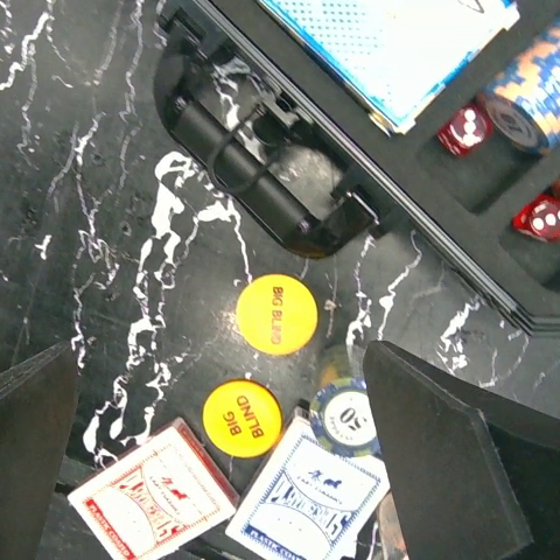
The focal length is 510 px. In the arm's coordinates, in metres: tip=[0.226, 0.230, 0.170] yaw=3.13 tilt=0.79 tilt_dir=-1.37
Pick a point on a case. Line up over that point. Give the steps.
Case: pixel (548, 282)
Where the gripper would land: (275, 289)
Offset right in the image ≈ 0.136 m
Offset up in the image ≈ 0.010 m
Image right, in the arm's axes = (cos(yaw), sin(yaw)) = (cos(3.13), sin(3.13)) = (-1.000, 0.012)
Image up, in the arm's axes = (-sin(yaw), cos(yaw)) = (-0.012, -1.000)
Move = offset right × image right + offset up × image up = 0.136 × (-1.000, 0.012) + 0.010 × (-0.012, -1.000) = (-0.136, -0.008) m
Target = tip + move = (0.226, 0.230) + (-0.136, -0.008) = (0.090, 0.222) m
Length of the move = √((-0.136)² + (-0.008)²) = 0.136 m
Already lined up (within 0.02 m)? 0.136 ≥ 0.02, so no
